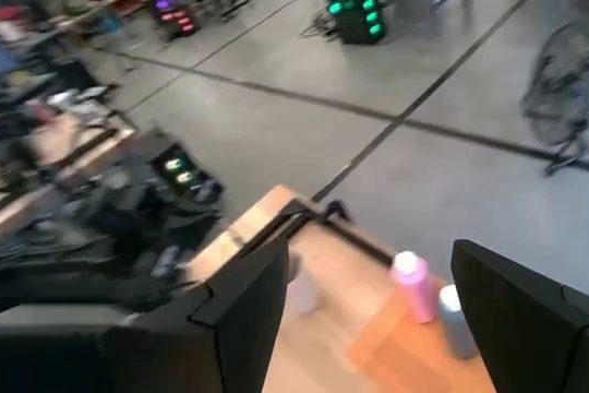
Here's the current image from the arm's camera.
the pink bottle @ (409,269) forward offset from the jaw tips along the gripper's pointing direction:
342 millimetres
in-plane offset from the gripper axis to the pink bottle @ (409,269):
87 millimetres right / 224 millimetres down
